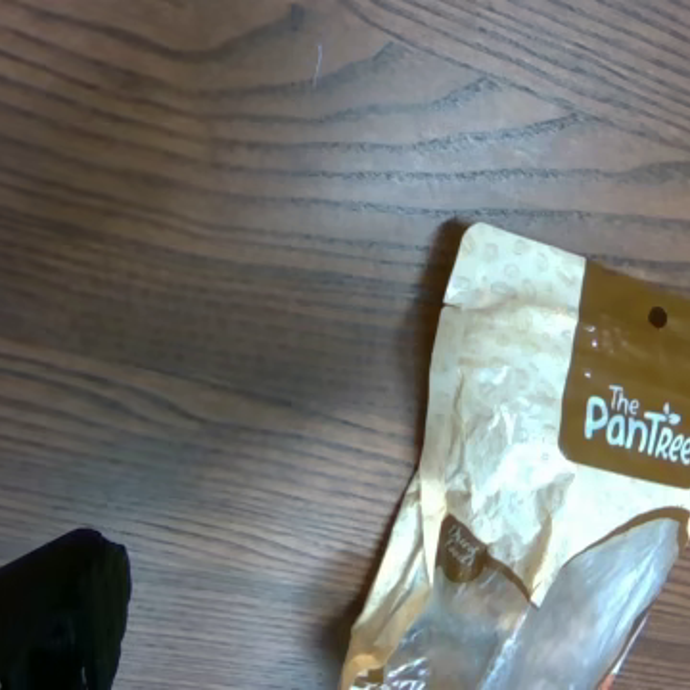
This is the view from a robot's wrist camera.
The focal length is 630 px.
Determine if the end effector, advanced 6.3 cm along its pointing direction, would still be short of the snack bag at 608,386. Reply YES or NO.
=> YES
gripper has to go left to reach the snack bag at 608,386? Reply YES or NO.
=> NO
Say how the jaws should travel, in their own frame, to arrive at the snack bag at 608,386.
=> 6.4 cm to the right, then 2.9 cm down, then 10.7 cm forward
